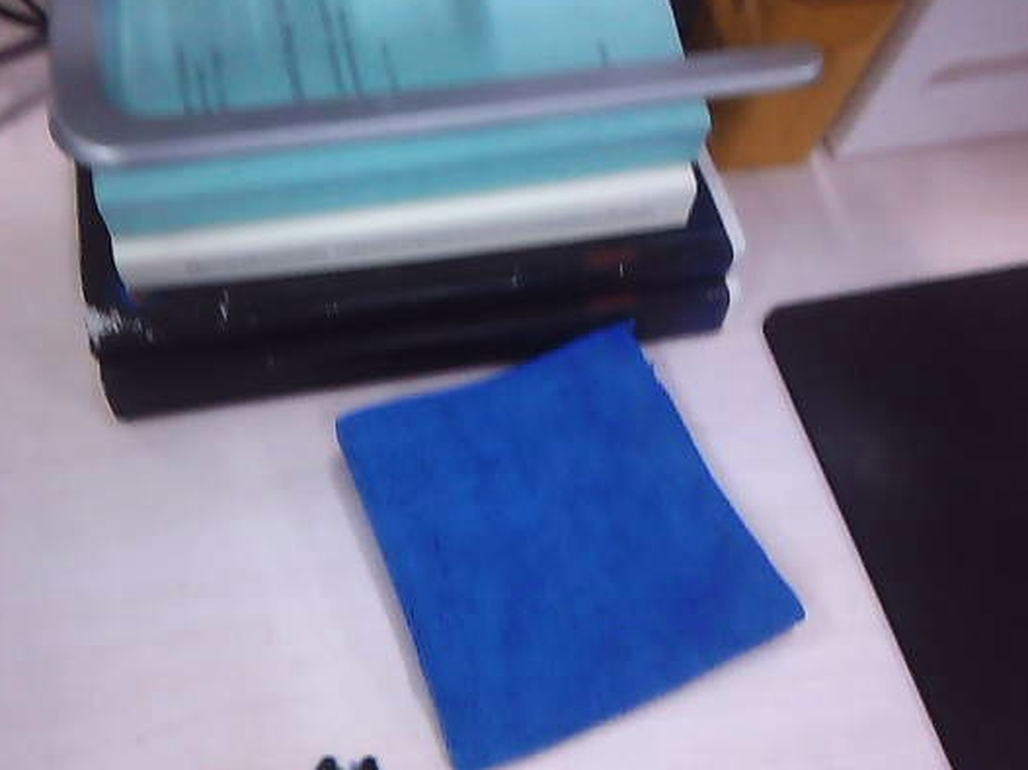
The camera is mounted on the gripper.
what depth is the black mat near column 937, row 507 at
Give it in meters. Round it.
approx. 0.40 m

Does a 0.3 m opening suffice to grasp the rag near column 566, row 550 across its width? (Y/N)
Y

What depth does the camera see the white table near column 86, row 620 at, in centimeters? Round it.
approx. 37 cm

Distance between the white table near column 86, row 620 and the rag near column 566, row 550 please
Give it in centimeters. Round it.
approx. 20 cm

